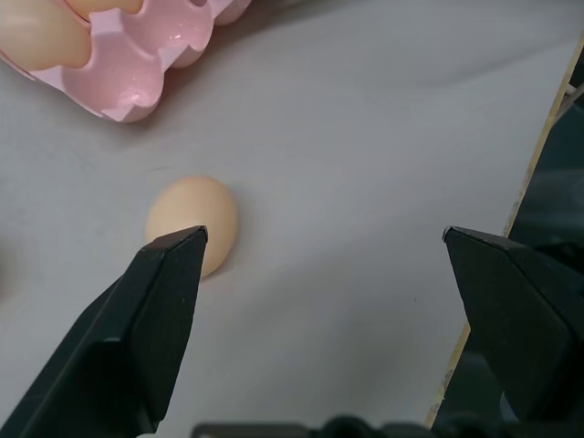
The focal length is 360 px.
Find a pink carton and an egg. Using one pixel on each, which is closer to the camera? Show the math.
Pink carton: pixel (134, 47), depth: about 19.3 cm
Egg: pixel (193, 201), depth: about 15.2 cm
Compare the depths: 15.2 < 19.3
Closer: egg
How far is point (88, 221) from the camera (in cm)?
17.8
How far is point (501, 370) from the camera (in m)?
0.076
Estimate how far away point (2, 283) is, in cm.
16.3
